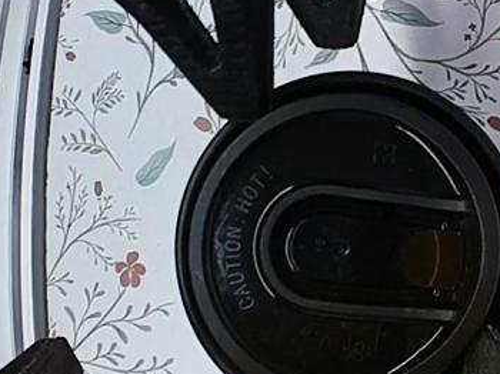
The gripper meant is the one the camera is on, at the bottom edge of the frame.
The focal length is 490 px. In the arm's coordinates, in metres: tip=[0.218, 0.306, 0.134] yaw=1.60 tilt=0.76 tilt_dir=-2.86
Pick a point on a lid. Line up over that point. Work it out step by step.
Lid: pixel (346, 257)
Spot straight below the gripper: (272, 363)
Error right in the picture ~ 0.016 m
Error up in the picture ~ 0.024 m
Picture right, in the arm's axes = (cos(yaw), sin(yaw)) = (cos(1.60), sin(1.60)) = (-0.029, 1.000)
Picture up, in the arm's axes = (-sin(yaw), cos(yaw)) = (-1.000, -0.029)
Move = error right * picture right + error up * picture up = 0.016 * (-0.029, 1.000) + 0.024 * (-1.000, -0.029) = (-0.024, 0.015) m
Target = tip + move = (0.218, 0.306) + (-0.024, 0.015) = (0.194, 0.321) m
Distance to move = sqrt((-0.024)**2 + 0.015**2) = 0.028 m
Already lined up (within 0.02 m)? 0.028 >= 0.02, so no
